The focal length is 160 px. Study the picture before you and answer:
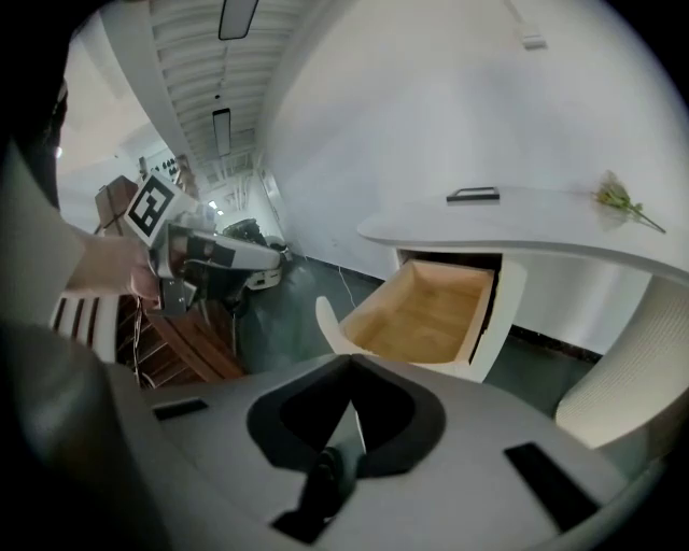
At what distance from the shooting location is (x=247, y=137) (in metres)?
2.229

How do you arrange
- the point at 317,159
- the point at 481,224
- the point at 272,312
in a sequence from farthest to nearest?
the point at 272,312 → the point at 317,159 → the point at 481,224

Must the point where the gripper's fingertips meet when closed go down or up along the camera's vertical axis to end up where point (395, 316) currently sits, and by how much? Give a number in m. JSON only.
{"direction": "down", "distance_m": 0.060}

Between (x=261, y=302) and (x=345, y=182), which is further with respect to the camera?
(x=261, y=302)

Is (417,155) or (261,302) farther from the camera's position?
(261,302)

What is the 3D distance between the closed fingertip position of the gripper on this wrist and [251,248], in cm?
14.9

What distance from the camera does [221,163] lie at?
2.422m

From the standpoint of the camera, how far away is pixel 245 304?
1.925 metres

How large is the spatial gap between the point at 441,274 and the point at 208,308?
60.60 inches

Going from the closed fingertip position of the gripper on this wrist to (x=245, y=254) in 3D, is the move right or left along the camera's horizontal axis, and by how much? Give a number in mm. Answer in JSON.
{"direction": "left", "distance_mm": 112}

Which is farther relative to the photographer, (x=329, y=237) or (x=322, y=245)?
(x=322, y=245)

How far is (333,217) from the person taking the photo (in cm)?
158.2

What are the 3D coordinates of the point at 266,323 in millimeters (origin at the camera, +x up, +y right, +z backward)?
(-523, -884, -1564)

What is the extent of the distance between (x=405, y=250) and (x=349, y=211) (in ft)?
3.354

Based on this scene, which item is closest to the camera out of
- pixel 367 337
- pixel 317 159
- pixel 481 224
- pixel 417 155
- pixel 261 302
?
pixel 481 224

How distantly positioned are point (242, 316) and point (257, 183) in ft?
10.888

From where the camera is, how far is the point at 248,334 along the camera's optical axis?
1468mm

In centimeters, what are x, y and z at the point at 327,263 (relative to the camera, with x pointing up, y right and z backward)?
(15.6, -31.7, -228.8)

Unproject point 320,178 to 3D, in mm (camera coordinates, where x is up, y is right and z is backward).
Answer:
(917, -284, -1402)

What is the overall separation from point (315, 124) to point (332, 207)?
2.489ft

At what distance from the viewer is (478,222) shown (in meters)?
0.232

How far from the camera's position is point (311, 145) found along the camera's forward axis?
124.0 centimetres

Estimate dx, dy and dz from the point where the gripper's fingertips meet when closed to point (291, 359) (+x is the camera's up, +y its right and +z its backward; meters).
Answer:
(-0.587, -0.431, -0.978)

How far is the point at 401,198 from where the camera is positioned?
0.887 m

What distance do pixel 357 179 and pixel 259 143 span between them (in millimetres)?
2572

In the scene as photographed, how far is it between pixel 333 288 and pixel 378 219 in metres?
1.388

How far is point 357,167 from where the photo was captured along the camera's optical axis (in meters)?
1.005
